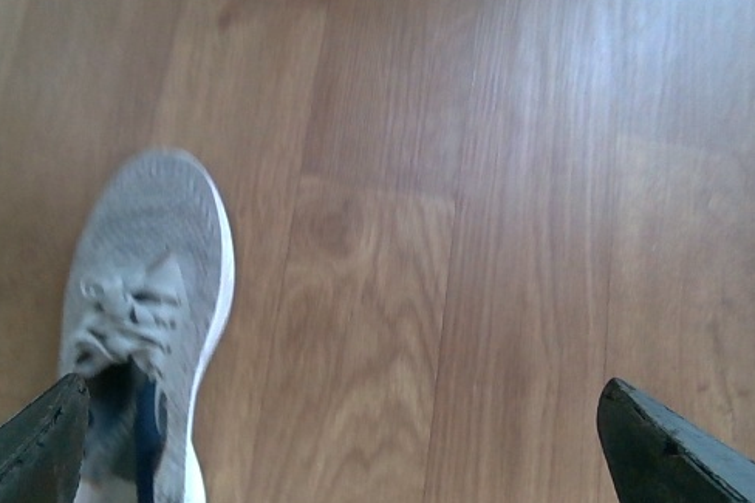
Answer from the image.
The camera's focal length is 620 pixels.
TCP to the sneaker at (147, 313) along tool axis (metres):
0.168
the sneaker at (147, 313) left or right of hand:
left
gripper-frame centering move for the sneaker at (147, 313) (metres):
left: 0.078; down: 0.103
